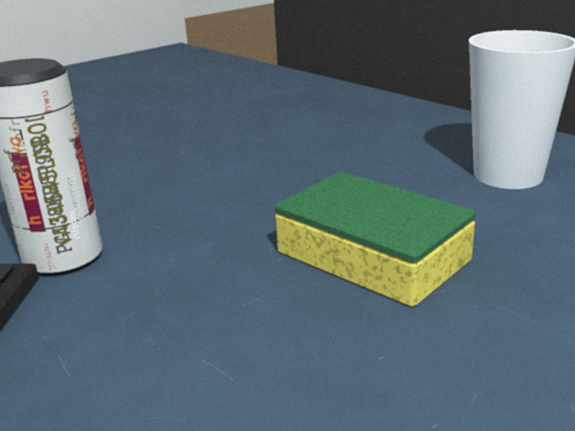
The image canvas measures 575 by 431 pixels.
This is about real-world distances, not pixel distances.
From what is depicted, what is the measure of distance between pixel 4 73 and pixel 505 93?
13.57 inches

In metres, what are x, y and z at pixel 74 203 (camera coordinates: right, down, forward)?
(-0.137, -0.007, 0.427)

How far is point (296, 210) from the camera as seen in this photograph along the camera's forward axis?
430 millimetres

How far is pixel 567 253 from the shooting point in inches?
17.07

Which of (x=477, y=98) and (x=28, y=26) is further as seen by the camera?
(x=28, y=26)

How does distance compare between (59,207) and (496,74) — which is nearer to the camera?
(59,207)

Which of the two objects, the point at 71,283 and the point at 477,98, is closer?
the point at 71,283

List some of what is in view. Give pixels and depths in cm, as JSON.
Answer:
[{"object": "can", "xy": [40, 162], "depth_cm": 40.5}, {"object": "cup", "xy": [517, 103], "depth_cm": 49.0}, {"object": "sponge", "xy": [376, 235], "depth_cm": 39.4}]

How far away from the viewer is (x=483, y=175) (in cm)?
53.9

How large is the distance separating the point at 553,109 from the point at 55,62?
35.8cm

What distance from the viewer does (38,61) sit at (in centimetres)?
41.6

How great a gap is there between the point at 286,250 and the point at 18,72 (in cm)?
19.8

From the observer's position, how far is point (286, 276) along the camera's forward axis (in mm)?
427

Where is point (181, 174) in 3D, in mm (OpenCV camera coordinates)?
(-94, -36, 589)

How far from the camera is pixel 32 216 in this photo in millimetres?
420

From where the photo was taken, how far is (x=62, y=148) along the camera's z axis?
41.1 centimetres

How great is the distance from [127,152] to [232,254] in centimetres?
24.0

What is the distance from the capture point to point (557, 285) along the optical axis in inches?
15.77
